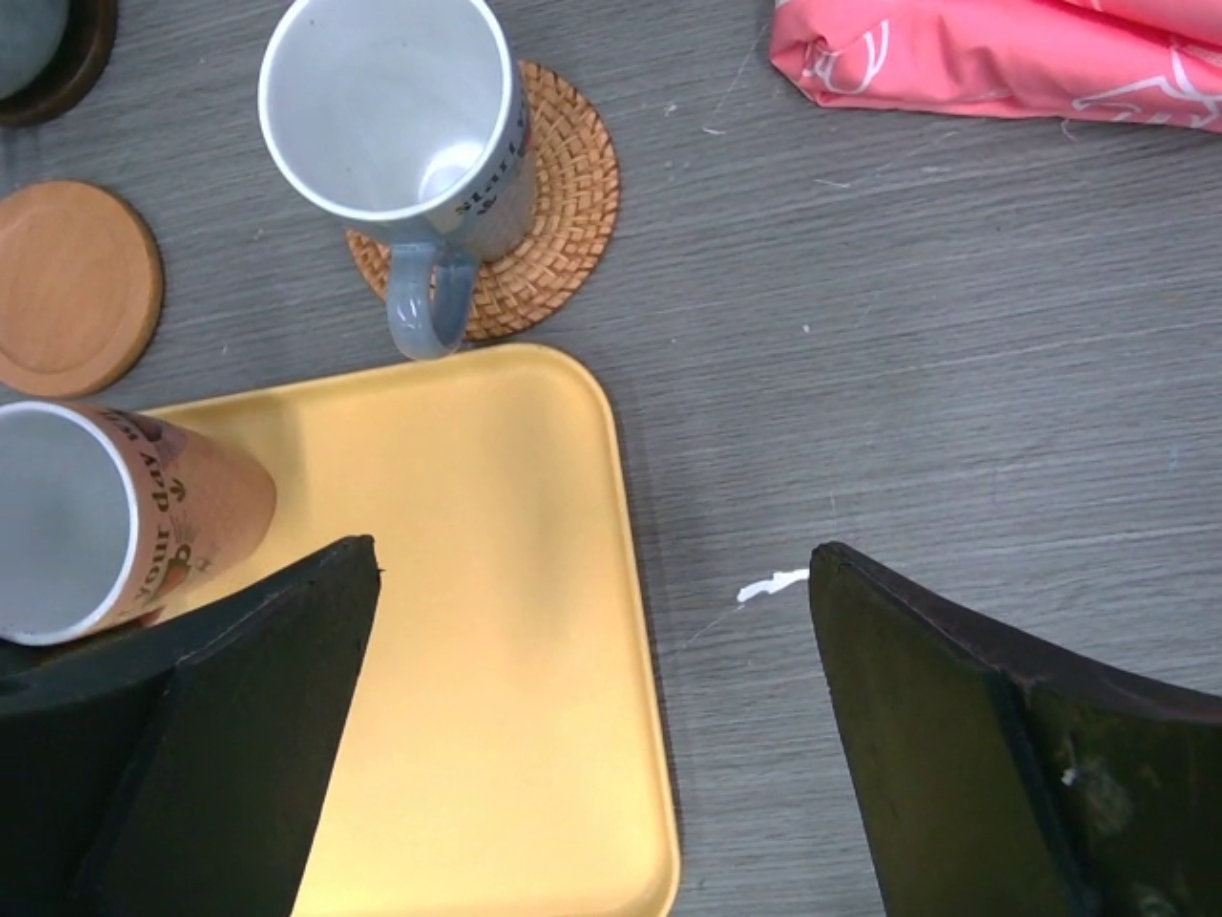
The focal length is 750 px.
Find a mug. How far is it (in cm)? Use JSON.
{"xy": [392, 100], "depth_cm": 24.1}
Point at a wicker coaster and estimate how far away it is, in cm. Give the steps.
Position in the image: (531, 281)
Edges: (530, 324), (579, 94)
Size in pixels = √((579 - 530)² + (324 - 94)²) = 235 px
True size ≈ 8.7 cm
Depth = focal length × true size / size in pixels = 750 × 8.7 / 235 = 27.8 cm
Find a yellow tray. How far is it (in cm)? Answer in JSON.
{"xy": [503, 784], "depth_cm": 28.1}
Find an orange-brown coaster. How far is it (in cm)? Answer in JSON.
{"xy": [79, 253], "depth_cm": 30.2}
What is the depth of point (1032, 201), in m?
0.26
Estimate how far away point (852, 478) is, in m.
0.27
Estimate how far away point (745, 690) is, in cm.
27.1
